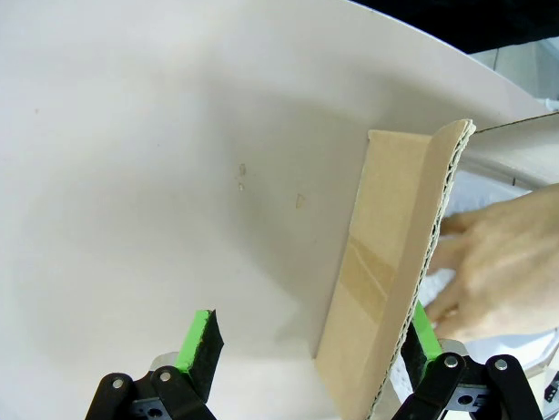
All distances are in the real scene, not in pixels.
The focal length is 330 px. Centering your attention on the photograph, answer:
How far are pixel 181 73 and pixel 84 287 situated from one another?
0.688ft

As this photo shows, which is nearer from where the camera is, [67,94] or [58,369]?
[67,94]

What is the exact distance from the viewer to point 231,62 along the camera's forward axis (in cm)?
25.0

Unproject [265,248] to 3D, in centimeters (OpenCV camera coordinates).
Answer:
(-1.3, 3.5, 29.7)

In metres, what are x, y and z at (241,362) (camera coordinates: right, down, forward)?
(-0.041, 0.162, 0.324)

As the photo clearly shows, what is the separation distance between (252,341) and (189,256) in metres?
0.114

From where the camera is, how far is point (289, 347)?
0.333 meters

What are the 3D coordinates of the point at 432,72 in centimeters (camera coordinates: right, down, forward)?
(15.6, -14.3, 29.3)

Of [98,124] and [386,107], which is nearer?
[98,124]

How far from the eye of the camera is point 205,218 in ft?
0.910

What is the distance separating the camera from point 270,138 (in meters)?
0.274

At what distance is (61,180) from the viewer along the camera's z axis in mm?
239

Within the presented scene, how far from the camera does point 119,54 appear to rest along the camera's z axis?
226 mm

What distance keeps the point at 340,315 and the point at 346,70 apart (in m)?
0.228

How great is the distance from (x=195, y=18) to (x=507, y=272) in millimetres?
307

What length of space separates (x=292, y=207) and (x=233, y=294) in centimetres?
10.0

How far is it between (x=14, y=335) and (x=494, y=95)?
612 mm

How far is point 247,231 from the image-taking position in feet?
0.949

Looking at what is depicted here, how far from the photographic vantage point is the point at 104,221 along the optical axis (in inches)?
10.09

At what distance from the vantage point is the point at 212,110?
0.257 metres
